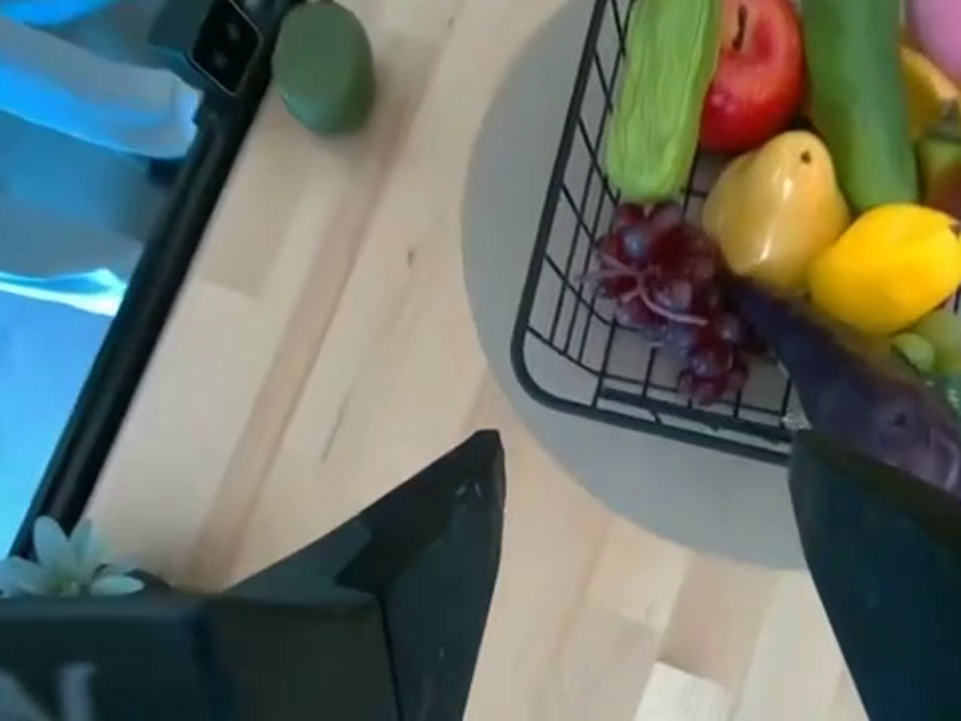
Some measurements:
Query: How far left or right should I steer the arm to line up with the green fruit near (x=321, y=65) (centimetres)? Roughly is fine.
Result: Left 15 cm.
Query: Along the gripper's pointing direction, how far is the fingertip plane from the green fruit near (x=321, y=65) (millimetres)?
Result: 294 mm.
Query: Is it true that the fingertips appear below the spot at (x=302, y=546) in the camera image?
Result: No.
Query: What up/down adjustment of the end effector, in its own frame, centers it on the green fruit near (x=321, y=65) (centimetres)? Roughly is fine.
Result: Up 8 cm.
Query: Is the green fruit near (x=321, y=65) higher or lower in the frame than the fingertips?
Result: Higher.
